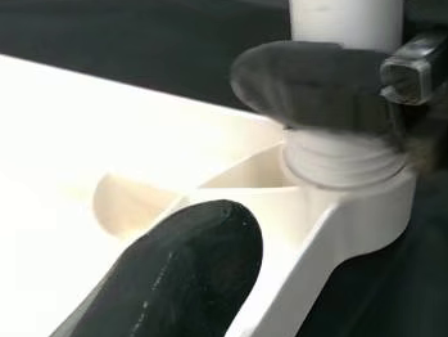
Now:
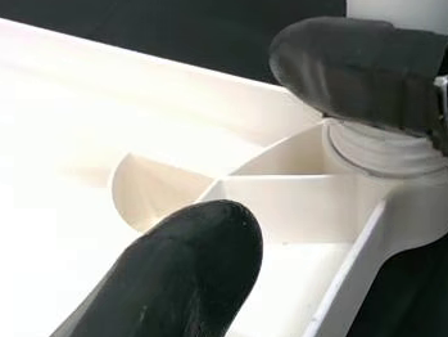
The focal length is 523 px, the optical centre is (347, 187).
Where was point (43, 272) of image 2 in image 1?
[22, 287]
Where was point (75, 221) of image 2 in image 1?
[54, 241]
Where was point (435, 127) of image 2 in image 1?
moved
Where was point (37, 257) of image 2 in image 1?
[18, 274]
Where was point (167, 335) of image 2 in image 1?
on the gripper
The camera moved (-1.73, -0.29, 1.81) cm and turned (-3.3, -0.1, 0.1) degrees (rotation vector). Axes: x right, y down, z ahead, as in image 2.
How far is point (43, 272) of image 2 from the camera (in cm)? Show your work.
In image 1: (22, 287)
Lens distortion: small
Corrected for the turn = (22, 287) rotated by (3.3, 0.1, -0.1) degrees = (26, 257)
Shift in x = 26 − 43 = -17 px
Pixels from centre = 26 − 347 = -321 px
Depth = (focal length × move right − pixels from centre × move ahead) / shift = (523 × (-1.73) − (-321) × 1.81) / (-17) = (-904.79 − (-581.01)) / (-17) = -323.78 / (-17) = 19.0 cm
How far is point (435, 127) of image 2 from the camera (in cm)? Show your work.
In image 1: it moved, so can't triangulate
Depth ≈ 12.4 cm
